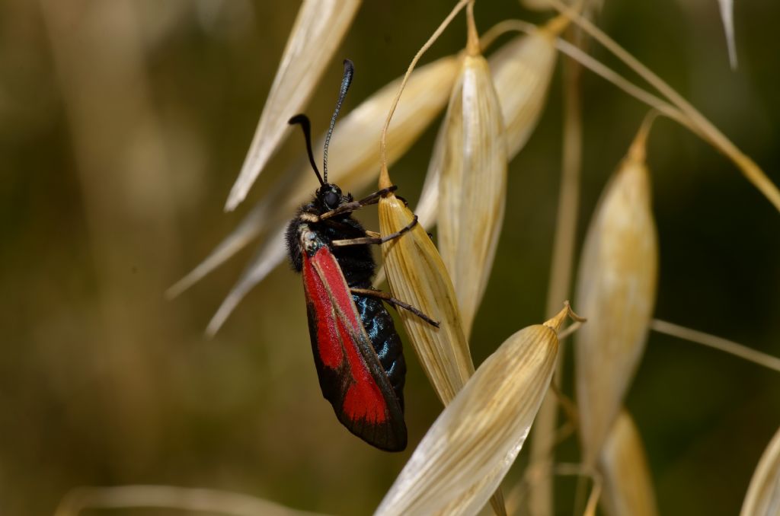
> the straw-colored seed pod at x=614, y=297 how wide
0.5 cm
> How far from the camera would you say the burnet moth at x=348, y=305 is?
6.9 cm
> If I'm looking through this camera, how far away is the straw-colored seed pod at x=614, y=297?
7.1 cm
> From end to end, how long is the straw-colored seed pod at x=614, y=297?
2.1 cm
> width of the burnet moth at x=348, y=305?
0.7 cm
